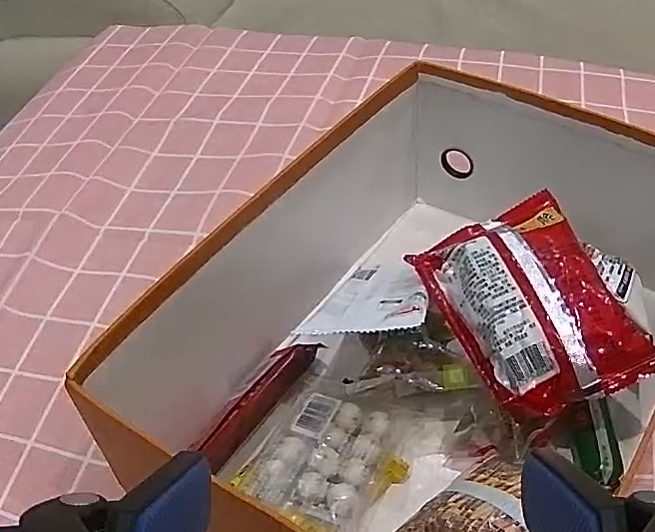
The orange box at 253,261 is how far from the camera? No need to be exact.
377 mm.

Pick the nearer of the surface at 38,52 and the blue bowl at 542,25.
The camera can't see the blue bowl from here.

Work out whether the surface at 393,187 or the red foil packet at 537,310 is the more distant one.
The surface at 393,187.

